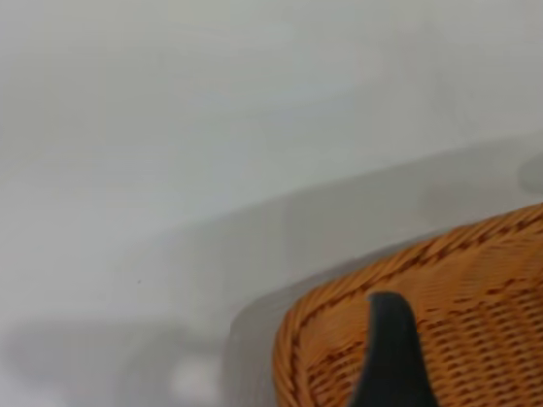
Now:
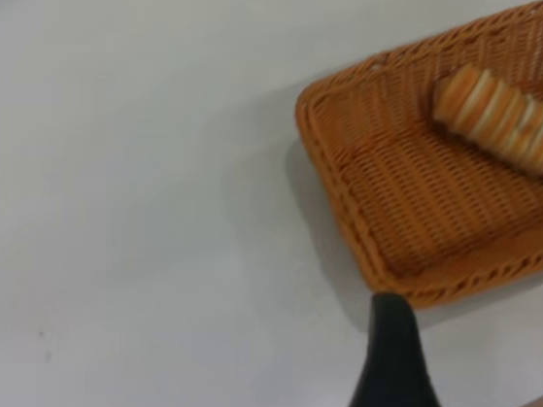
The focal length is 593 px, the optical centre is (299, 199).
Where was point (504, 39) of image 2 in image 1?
out of view
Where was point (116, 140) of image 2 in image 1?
out of view
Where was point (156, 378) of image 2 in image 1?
out of view
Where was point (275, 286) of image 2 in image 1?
out of view
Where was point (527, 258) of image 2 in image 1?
out of view
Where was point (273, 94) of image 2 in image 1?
[219, 226]
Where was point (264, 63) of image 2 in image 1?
[211, 169]
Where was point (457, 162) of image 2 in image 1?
[471, 383]
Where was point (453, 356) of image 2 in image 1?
out of view
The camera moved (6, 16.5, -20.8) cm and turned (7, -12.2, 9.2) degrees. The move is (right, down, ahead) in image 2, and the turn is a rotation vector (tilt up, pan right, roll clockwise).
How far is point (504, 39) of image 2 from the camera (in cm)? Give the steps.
In image 1: out of view, so can't triangulate
Depth ≈ 51.6 cm
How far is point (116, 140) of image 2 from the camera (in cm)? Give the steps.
In image 1: out of view, so can't triangulate
Depth ≈ 54.9 cm
